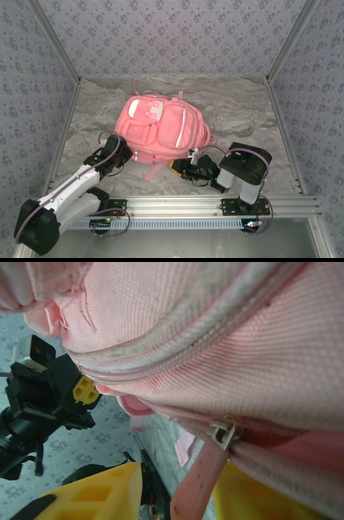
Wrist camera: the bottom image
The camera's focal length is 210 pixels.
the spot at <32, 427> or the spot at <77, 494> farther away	the spot at <32, 427>
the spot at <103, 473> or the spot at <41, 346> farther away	the spot at <41, 346>
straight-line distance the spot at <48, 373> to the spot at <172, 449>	17.1 cm
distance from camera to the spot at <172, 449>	24.8 cm
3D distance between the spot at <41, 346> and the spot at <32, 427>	11.6 cm
